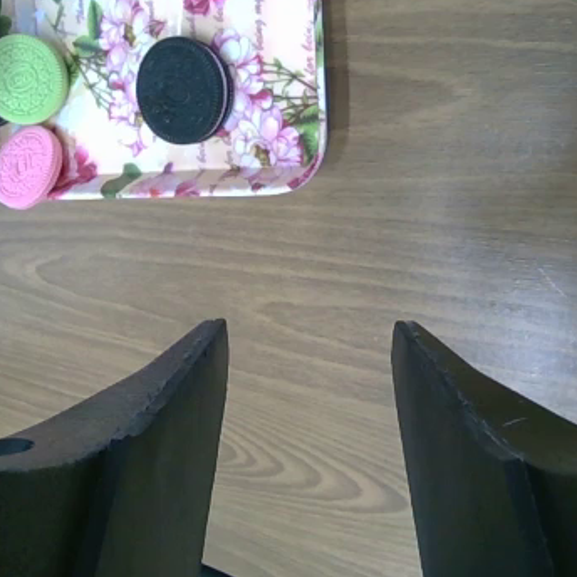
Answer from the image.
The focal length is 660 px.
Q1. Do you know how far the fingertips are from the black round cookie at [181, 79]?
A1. approximately 164 mm

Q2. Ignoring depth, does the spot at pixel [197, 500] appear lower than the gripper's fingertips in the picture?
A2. yes

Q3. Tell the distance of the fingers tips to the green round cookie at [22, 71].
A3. approximately 245 mm

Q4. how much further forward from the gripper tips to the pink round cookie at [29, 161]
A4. approximately 158 mm

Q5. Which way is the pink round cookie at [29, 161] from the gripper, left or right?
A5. left

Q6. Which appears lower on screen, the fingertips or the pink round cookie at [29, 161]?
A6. the fingertips

